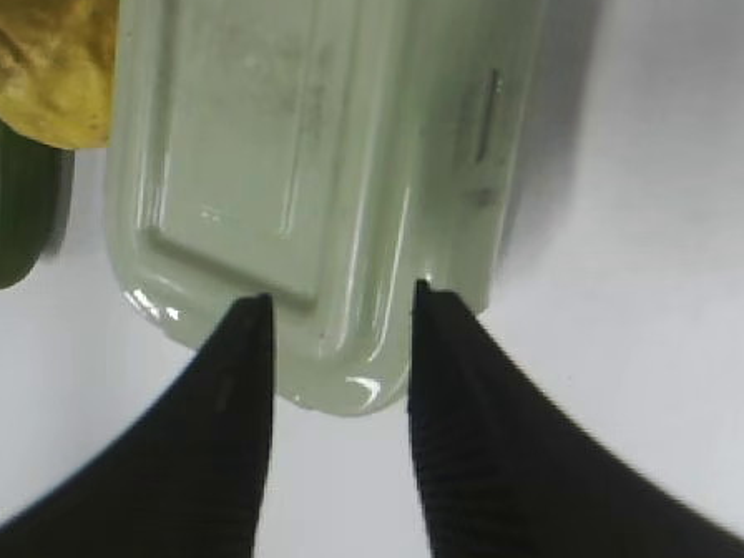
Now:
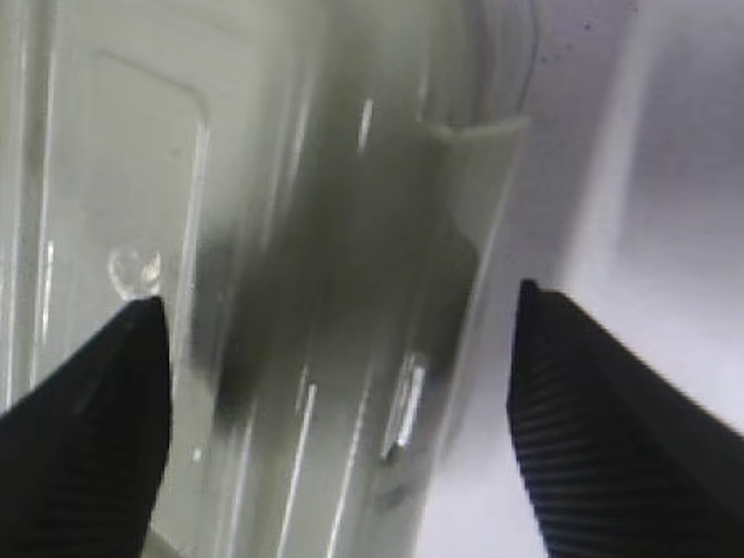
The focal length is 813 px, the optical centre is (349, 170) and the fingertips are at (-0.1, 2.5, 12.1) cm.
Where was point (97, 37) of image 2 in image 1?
out of view
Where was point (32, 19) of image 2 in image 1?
out of view
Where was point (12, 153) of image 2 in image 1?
out of view
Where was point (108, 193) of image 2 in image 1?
[247, 8]
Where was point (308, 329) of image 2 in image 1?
[412, 61]
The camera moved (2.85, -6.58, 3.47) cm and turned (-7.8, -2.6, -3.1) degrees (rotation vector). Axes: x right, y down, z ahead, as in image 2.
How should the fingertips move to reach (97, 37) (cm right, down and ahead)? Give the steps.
In image 1: out of view, so can't triangulate
Depth: about 13.5 cm
Right of the camera = (x - centre x) * depth / focal length = (97 - 349) * 13.5 / 813 = -4.2 cm
Down from the camera = (y - centre y) * depth / focal length = (37 - 170) * 13.5 / 813 = -2.2 cm
From the fingertips = (right, down, depth) - fingertips = (-4.2, -2.2, 13.5) - (-0.1, 2.5, 12.1) = (-4.1, -4.7, 1.4) cm
Would closing now pinch that exact spot? no
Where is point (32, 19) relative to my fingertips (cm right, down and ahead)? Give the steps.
In image 1: out of view, so can't triangulate
Depth: about 14.2 cm
Right of the camera = (x - centre x) * depth / focal length = (32 - 349) * 14.2 / 813 = -5.5 cm
Down from the camera = (y - centre y) * depth / focal length = (19 - 170) * 14.2 / 813 = -2.6 cm
From the fingertips = (right, down, depth) - fingertips = (-5.5, -2.6, 14.2) - (-0.1, 2.5, 12.1) = (-5.4, -5.1, 2.1) cm
Would closing now pinch that exact spot? no
